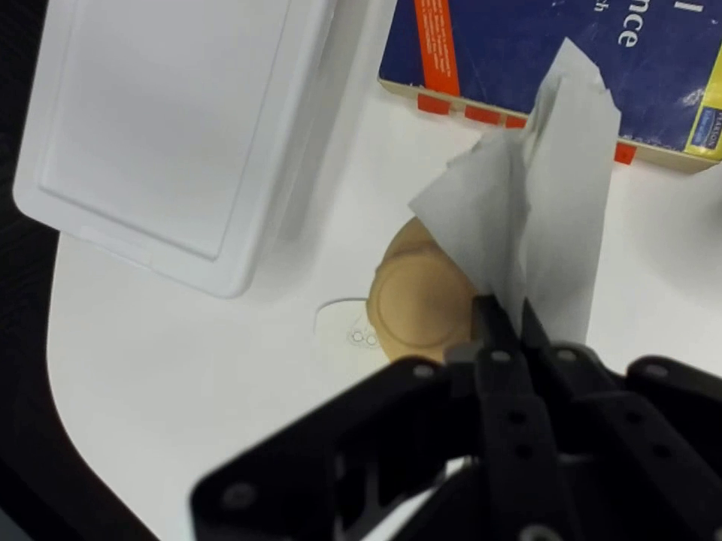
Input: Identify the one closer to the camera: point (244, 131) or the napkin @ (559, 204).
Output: the napkin @ (559, 204)
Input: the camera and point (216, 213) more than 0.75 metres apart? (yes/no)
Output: no
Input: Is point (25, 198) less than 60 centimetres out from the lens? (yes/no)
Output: yes
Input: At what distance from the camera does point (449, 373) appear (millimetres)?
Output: 125 millimetres
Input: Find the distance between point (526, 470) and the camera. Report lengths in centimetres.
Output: 8.2 centimetres
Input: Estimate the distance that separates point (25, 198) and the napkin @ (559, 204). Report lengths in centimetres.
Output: 40.5 centimetres
